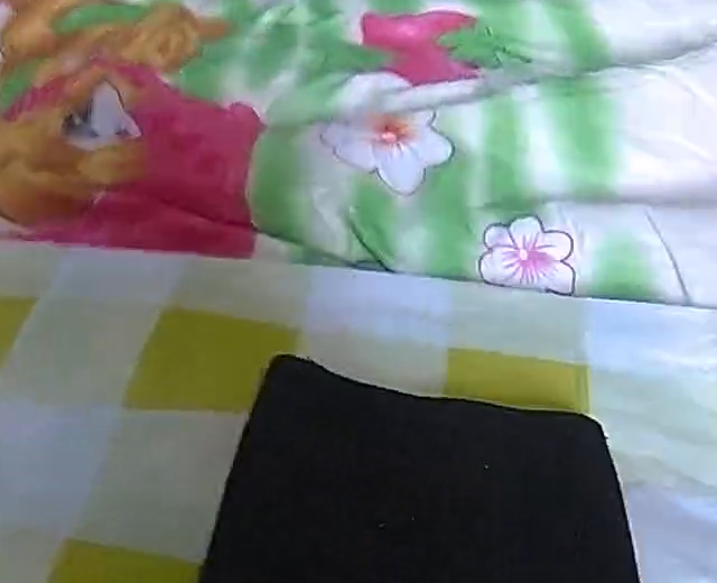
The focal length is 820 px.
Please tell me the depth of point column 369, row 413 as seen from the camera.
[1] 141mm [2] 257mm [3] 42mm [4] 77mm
[2] 257mm
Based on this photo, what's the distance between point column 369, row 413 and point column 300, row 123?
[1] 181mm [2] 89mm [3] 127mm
[1] 181mm
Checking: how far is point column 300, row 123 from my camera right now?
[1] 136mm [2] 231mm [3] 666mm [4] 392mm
[4] 392mm
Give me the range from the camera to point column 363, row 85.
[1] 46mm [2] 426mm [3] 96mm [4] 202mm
[2] 426mm
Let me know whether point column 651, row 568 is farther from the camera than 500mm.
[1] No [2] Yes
[1] No
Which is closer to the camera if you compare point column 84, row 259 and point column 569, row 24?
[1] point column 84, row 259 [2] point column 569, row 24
[1] point column 84, row 259
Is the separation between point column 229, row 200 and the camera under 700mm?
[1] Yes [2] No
[1] Yes
